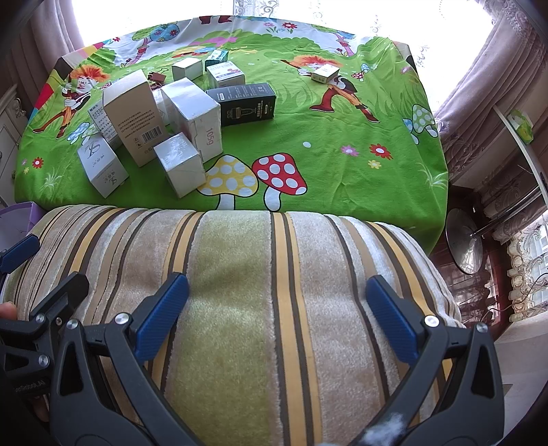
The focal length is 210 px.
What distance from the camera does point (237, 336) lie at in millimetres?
86

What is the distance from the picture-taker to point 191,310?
0.095 metres

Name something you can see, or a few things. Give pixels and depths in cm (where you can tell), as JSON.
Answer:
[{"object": "black box", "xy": [245, 103], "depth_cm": 22.6}, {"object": "glass shelf", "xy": [524, 148]}, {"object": "small box", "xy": [324, 74], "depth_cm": 32.2}]

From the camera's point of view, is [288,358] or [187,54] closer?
[288,358]

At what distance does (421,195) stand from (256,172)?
0.213m

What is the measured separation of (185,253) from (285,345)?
8.0 cm

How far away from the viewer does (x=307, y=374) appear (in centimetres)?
7.3

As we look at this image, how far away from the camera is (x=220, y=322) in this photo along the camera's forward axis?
0.092 meters

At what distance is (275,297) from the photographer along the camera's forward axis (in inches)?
4.05

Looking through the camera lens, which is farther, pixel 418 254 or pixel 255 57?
pixel 255 57

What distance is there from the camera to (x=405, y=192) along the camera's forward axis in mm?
229

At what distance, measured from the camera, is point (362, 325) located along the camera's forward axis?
0.298 ft

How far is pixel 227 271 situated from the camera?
11.3 centimetres

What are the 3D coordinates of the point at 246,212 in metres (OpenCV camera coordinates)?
(-0.023, 0.000, 0.158)

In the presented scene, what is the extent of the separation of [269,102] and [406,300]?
24.6cm

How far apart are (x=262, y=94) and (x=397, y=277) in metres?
0.236

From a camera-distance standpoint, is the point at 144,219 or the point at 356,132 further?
the point at 356,132

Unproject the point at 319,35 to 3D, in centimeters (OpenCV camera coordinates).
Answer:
(12.0, -51.0, 44.0)
